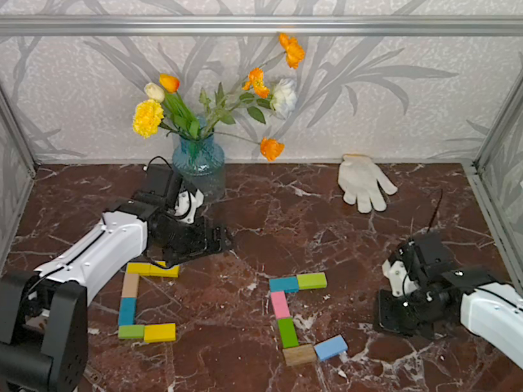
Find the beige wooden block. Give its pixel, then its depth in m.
(129, 290), 0.992 m
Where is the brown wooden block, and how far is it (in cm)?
(301, 355), 89.5 cm
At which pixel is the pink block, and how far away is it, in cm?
(281, 307), 96.3 cm
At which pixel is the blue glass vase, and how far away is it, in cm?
(197, 164), 106.7 cm
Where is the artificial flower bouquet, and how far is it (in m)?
(166, 110), 1.021 m
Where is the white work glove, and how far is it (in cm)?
(359, 178), 119.6 cm
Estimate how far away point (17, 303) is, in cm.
50.0
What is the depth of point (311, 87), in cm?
110.8
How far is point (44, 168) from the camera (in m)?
1.240
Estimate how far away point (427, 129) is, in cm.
121.4
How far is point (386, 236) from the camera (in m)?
1.092
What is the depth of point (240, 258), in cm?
105.3
